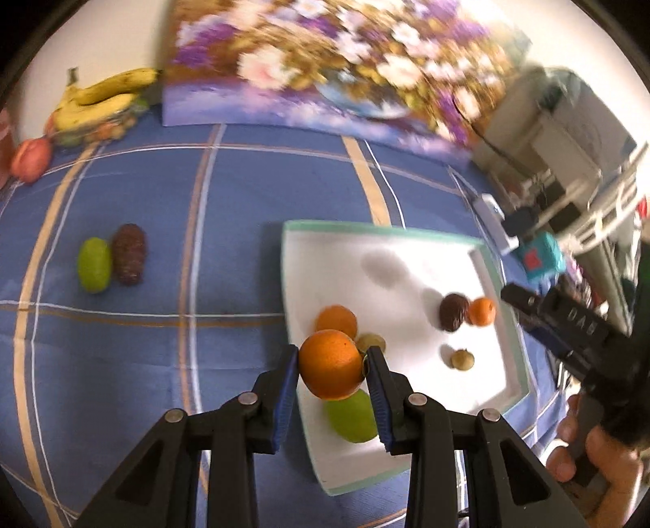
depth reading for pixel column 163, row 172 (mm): 229
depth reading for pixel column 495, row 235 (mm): 389
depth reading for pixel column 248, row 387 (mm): 179
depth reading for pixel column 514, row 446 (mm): 47
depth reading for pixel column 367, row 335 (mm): 210
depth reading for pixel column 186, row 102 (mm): 246
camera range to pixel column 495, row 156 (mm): 515
